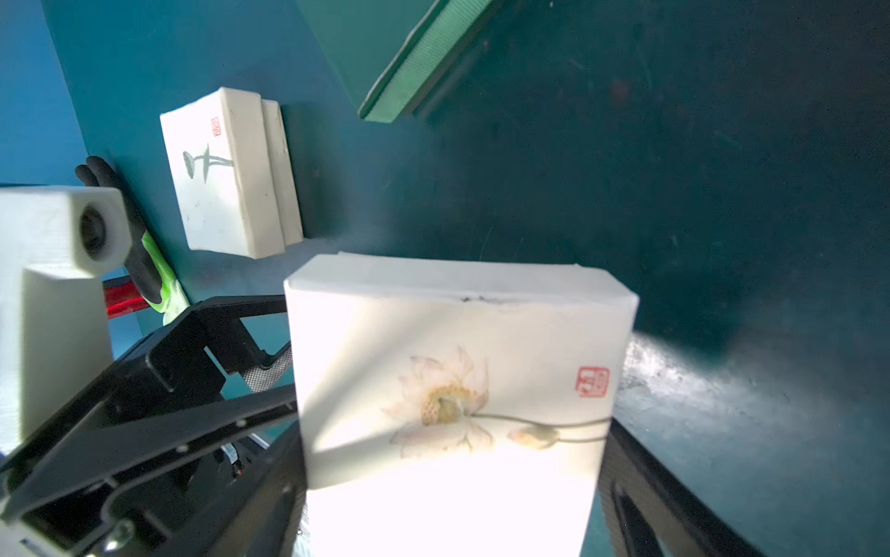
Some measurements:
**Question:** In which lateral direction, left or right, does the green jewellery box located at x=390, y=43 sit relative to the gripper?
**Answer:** left

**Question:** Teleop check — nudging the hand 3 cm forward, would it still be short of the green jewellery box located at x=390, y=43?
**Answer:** yes

